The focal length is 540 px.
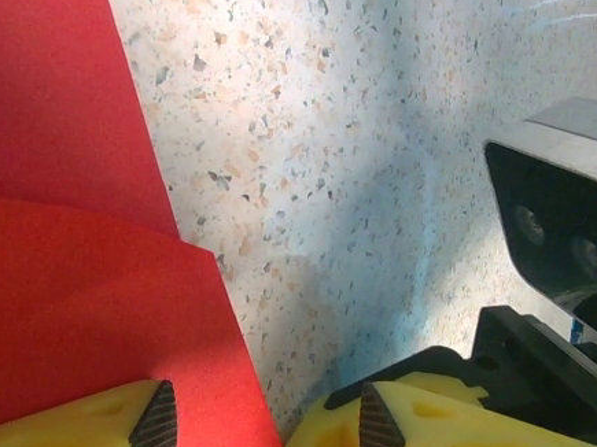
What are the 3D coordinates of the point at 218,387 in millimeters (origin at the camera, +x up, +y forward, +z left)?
(-32, 105, 16)

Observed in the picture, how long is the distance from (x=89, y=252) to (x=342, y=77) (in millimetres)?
84

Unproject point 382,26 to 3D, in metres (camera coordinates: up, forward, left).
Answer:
(0.055, 0.149, -0.023)

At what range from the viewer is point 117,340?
83 mm

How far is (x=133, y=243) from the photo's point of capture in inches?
3.31

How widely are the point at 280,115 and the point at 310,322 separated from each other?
5.6cm

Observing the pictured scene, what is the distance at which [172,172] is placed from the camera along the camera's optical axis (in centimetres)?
9.5

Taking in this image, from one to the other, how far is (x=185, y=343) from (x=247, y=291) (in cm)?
2.5

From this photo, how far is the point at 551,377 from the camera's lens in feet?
0.443

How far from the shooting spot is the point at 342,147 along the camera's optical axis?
0.142 metres

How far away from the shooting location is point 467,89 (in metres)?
0.213

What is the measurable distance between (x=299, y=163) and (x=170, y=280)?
0.049 m

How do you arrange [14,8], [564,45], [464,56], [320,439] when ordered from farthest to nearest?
1. [564,45]
2. [464,56]
3. [320,439]
4. [14,8]

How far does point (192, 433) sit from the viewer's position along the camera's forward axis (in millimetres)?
102

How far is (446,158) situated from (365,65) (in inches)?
2.91

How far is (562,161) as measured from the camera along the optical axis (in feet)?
0.334

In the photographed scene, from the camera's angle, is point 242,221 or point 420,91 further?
point 420,91

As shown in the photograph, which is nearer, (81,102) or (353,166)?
(81,102)

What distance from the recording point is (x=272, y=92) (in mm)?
115

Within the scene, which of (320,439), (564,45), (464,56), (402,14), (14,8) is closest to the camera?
(14,8)

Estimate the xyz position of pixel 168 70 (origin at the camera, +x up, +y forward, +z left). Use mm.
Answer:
(26, 90, 22)

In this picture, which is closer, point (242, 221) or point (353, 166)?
point (242, 221)

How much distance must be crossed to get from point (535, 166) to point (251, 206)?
58mm
